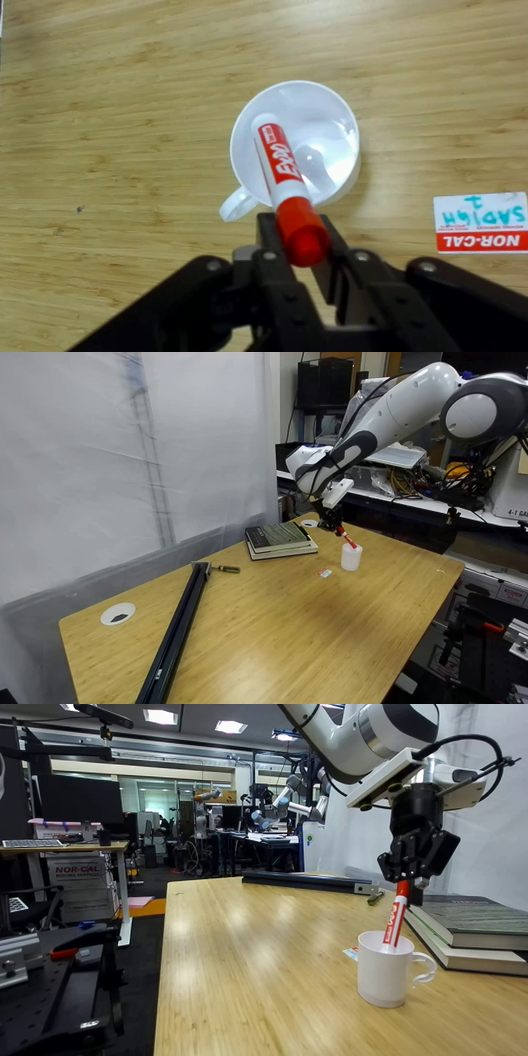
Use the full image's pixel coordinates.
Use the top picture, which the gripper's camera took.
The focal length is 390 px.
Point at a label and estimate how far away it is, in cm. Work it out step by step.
Position in the image: (482, 223)
Edge pixels: (481, 193), (484, 253)
Size in pixels = √((484 - 481)² + (253 - 193)²) = 60 px
Real size ≈ 3.9 cm
Distance from the camera = focal length × real size / size in pixels = 390 × 3.9 / 60 = 25.4 cm
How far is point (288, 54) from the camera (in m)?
0.311
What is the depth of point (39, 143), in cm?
40.8
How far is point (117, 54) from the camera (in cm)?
37.4
